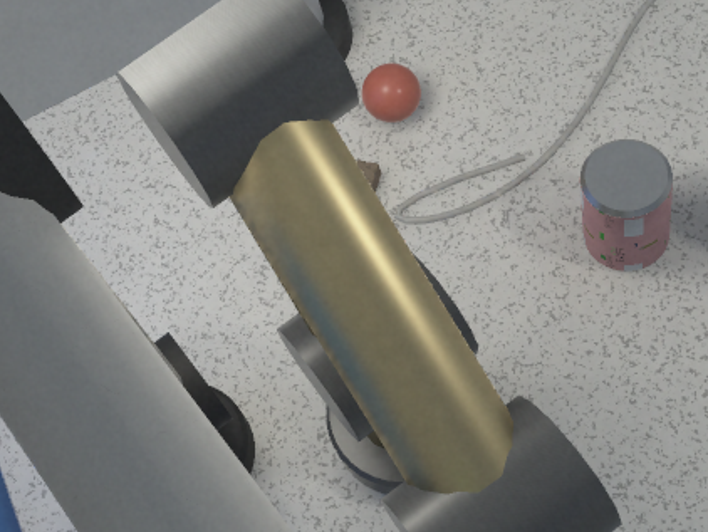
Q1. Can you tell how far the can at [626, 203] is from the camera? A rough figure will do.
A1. 1131 mm

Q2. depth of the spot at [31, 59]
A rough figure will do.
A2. 2307 mm

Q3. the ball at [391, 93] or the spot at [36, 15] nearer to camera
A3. the ball at [391, 93]

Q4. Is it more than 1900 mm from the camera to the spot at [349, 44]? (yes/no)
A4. no

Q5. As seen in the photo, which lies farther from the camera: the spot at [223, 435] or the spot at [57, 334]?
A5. the spot at [223, 435]

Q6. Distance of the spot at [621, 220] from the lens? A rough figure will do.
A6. 1136 mm

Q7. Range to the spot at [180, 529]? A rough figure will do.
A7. 508 mm

